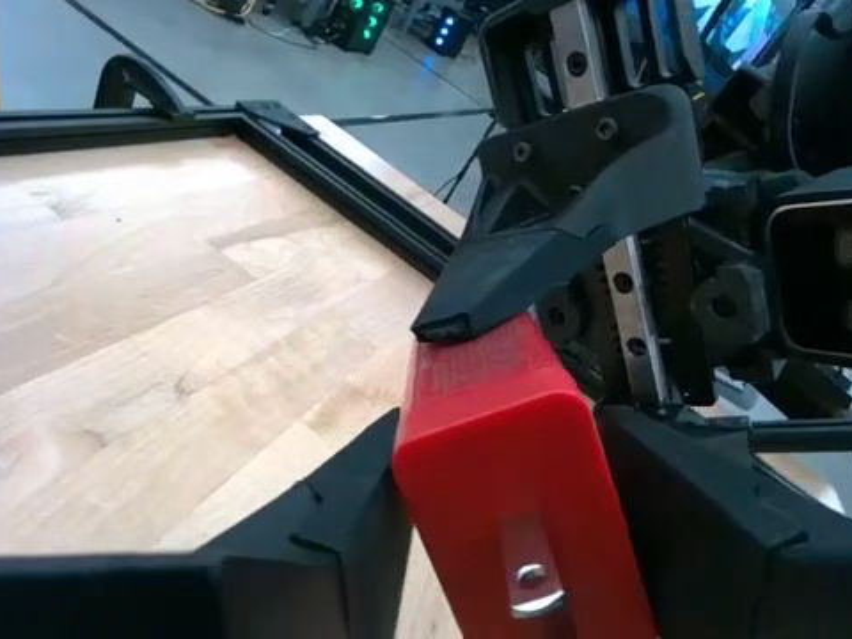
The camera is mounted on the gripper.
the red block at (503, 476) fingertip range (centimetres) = 3.6
